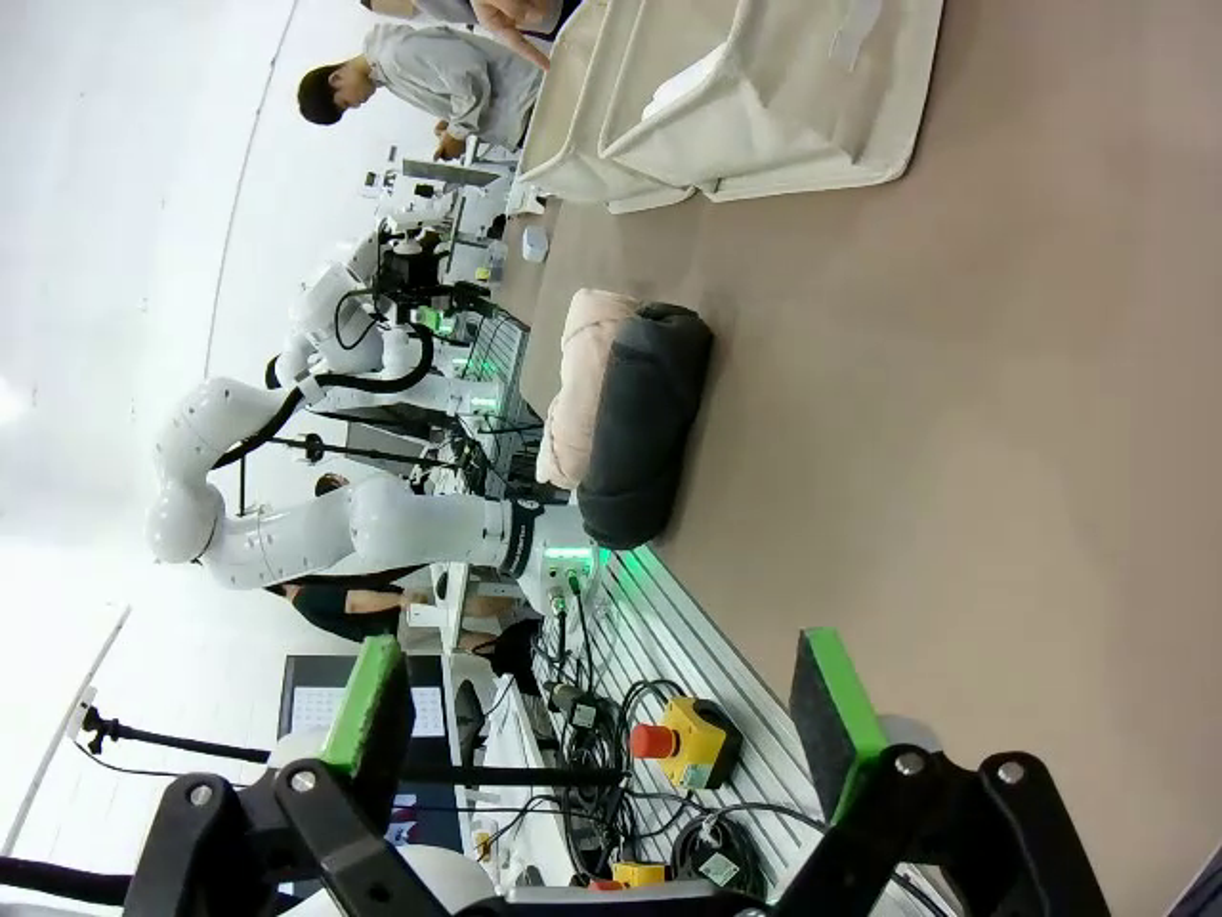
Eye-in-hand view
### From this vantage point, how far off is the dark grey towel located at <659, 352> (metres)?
Approximately 0.534 metres.

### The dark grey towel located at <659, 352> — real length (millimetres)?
204 millimetres.

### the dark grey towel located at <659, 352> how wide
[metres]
Roughly 0.076 metres.

